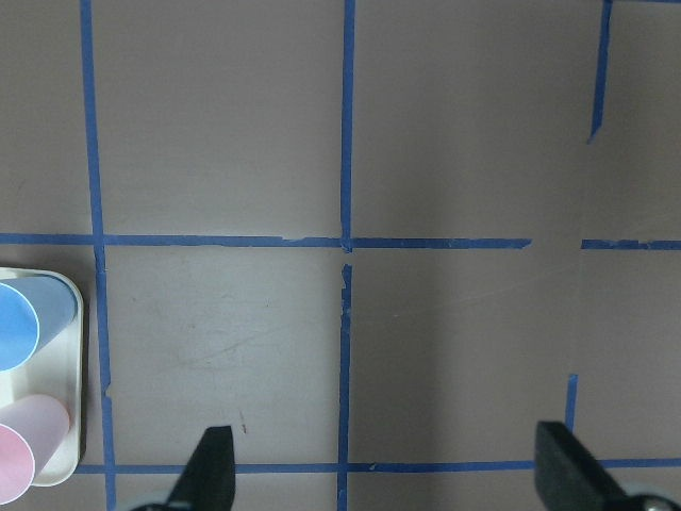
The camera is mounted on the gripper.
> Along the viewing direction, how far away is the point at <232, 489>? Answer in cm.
14.5cm
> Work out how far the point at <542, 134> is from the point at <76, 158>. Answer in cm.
44.7cm
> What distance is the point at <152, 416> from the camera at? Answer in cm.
50.4cm
